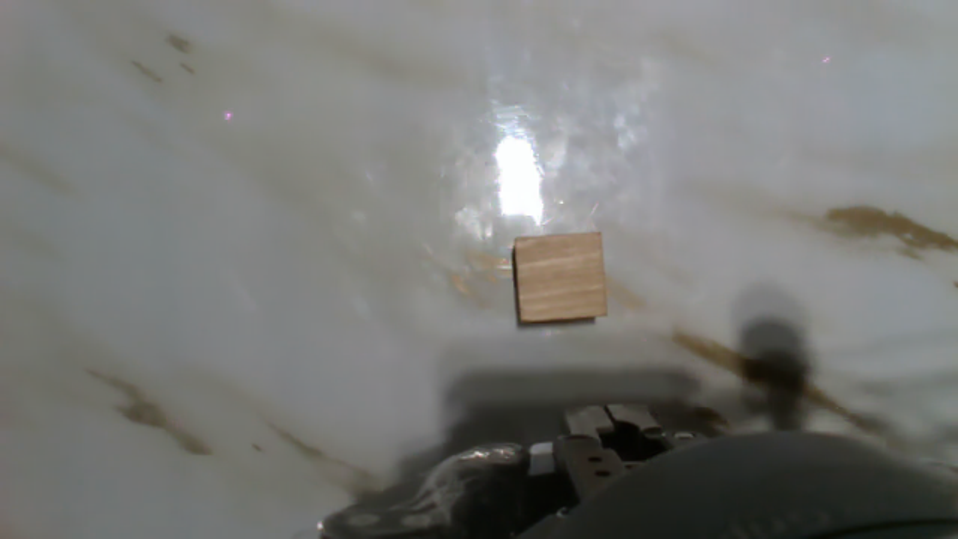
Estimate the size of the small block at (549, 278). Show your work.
Physical size ≈ 3.0 cm
Edges: (517, 281), (604, 274)
Apparent size = sqrt((604 - 517)^2 + (281 - 274)^2) = 87 px
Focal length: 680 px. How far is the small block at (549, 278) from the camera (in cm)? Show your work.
Depth = focal length * physical size / apparent size = 680 * 3.0 / 87 = 23.4 cm
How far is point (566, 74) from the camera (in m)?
0.263
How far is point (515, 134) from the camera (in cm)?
26.3
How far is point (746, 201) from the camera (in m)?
0.261
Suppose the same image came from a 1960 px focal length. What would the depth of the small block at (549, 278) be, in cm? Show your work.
Depth = focal length * physical size / apparent size = 1960 * 3.0 / 87 = 67.6 cm
